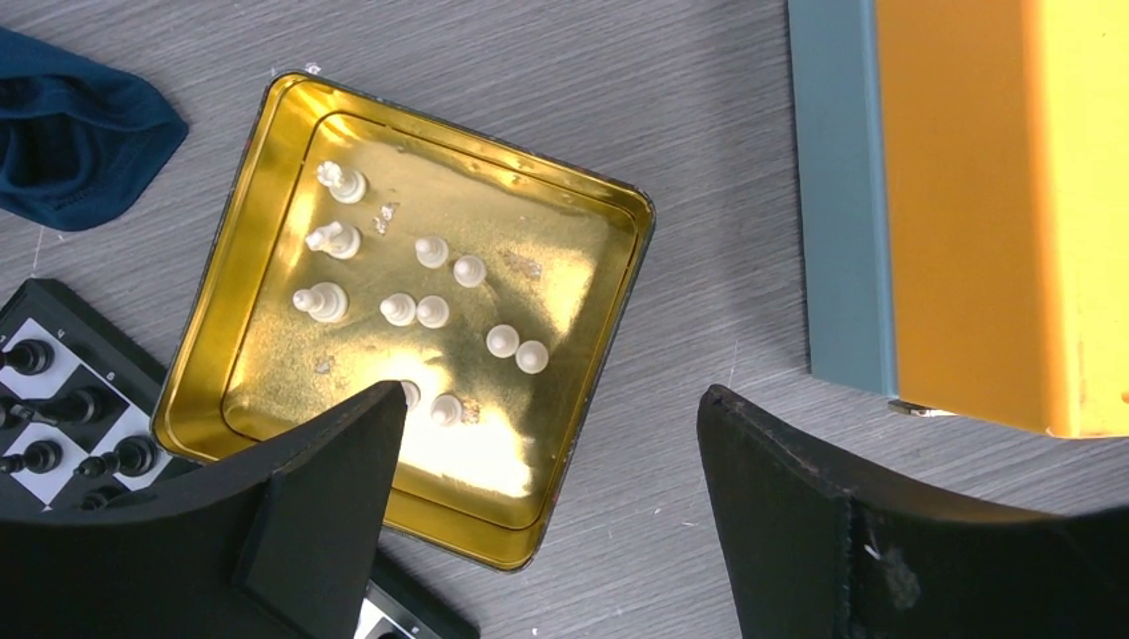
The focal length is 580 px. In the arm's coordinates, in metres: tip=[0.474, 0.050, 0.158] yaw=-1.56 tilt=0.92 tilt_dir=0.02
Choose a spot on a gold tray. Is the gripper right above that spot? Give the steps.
Gold tray: at (554, 222)
Going straight down, the gripper lands at: (553, 376)
Offset right in the picture ≈ 0.001 m
Offset up in the picture ≈ 0.076 m
Picture right, in the arm's axes = (cos(yaw), sin(yaw)) = (cos(-1.56), sin(-1.56)) = (0.011, -1.000)
Picture up, in the arm's axes = (-sin(yaw), cos(yaw)) = (1.000, 0.011)
Move = offset right · picture right + offset up · picture up = 0.001 · (0.011, -1.000) + 0.076 · (1.000, 0.011) = (0.076, 0.000) m
Target = tip + move = (0.474, 0.050) + (0.076, 0.000) = (0.550, 0.050) m
Length of the move = √(0.076² + 0.000²) = 0.076 m
Lined up (within 0.02 m)? 0.076 ≥ 0.02, so no
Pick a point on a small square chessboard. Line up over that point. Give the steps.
Small square chessboard: at (96, 362)
Going straight down, the gripper lands at: (553, 376)
Offset right in the picture ≈ -0.218 m
Offset up in the picture ≈ 0.007 m
Picture right, in the arm's axes = (cos(yaw), sin(yaw)) = (cos(-1.56), sin(-1.56)) = (0.011, -1.000)
Picture up, in the arm's axes = (-sin(yaw), cos(yaw)) = (1.000, 0.011)
Move = offset right · picture right + offset up · picture up = -0.218 · (0.011, -1.000) + 0.007 · (1.000, 0.011) = (0.005, 0.218) m
Target = tip + move = (0.474, 0.050) + (0.005, 0.218) = (0.479, 0.268) m
Length of the move = √(0.005² + 0.218²) = 0.218 m
Lined up to begin with (within 0.02 m)? 0.218 ≥ 0.02, so no
